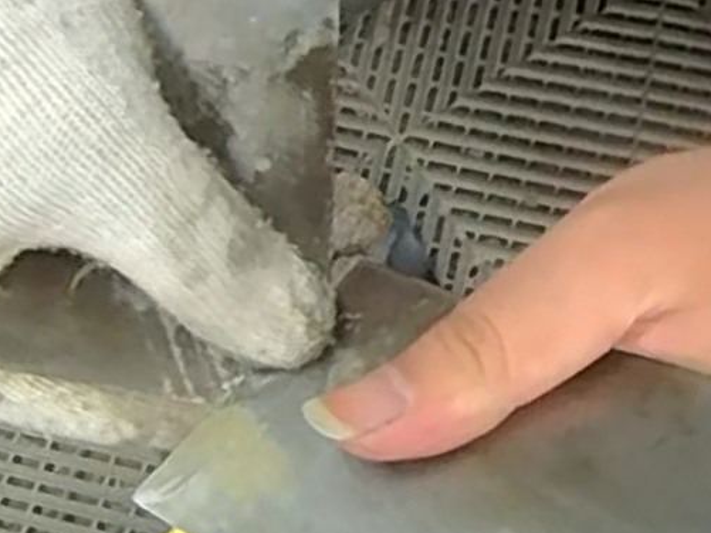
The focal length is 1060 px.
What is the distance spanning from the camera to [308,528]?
0.190m

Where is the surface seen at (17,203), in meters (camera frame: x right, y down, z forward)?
(-0.060, -0.011, 0.190)

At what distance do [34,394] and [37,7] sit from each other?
0.238 feet

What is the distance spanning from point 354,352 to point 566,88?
470 mm

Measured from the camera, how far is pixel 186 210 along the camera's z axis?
195 millimetres

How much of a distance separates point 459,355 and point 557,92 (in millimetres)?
487

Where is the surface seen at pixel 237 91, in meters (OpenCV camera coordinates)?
(-0.028, -0.041, 0.256)

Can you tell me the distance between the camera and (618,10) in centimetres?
65.9

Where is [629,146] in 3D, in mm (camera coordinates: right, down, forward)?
(165, -71, 641)

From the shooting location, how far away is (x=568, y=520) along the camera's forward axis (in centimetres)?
18.0

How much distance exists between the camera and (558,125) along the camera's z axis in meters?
0.650

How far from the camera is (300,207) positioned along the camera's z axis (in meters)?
0.246

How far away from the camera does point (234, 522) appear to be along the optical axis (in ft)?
0.639

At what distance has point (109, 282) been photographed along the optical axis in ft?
0.722

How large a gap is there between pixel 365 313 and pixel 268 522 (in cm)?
5.4

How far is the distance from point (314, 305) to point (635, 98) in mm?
478

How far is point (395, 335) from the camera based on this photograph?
221 mm

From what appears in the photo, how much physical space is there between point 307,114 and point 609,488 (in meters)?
0.121
